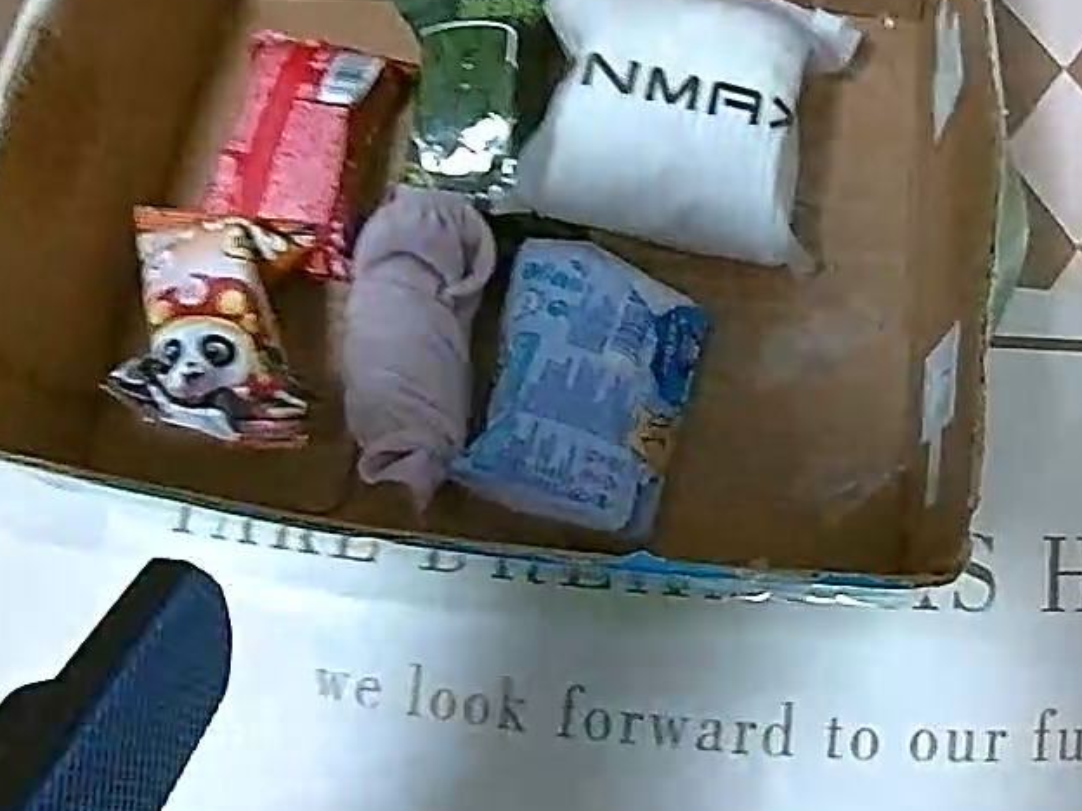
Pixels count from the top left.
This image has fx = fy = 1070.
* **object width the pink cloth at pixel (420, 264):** 43mm.
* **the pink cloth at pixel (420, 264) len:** 97mm.
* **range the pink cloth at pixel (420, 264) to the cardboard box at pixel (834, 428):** 152mm.
